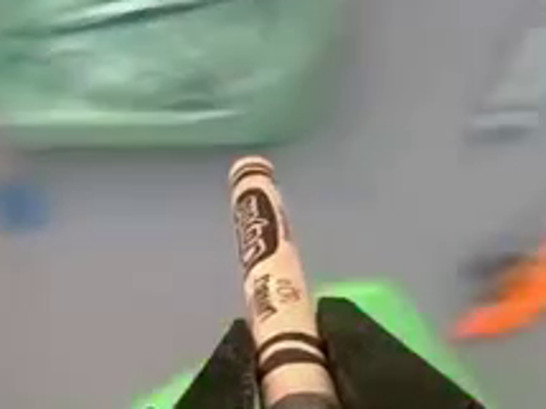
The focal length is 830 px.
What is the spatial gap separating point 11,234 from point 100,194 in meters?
0.04

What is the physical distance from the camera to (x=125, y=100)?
343 mm

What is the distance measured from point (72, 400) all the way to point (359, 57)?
0.583 ft

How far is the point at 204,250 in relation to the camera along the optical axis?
0.32 meters

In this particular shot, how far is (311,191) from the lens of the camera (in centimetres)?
32.0

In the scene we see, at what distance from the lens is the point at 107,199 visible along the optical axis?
0.33 m

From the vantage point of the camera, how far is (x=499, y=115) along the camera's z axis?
32.3 cm

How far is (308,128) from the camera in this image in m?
0.33

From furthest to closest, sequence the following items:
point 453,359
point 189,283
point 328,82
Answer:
point 328,82, point 189,283, point 453,359

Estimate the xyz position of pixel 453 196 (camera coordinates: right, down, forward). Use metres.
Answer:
(0.065, -0.003, 0.311)

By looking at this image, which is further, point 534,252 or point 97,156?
point 97,156

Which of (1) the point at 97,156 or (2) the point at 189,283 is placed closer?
(2) the point at 189,283

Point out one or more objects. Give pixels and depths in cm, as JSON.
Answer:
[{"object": "grey crayon", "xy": [273, 316], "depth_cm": 10.0}]

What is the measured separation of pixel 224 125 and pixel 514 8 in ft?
0.43

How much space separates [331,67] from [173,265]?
0.344ft

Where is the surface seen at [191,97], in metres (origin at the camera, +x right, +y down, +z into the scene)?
(-0.035, -0.044, 0.342)

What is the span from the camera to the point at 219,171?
1.083 ft

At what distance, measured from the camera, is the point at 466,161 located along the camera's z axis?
0.32 metres
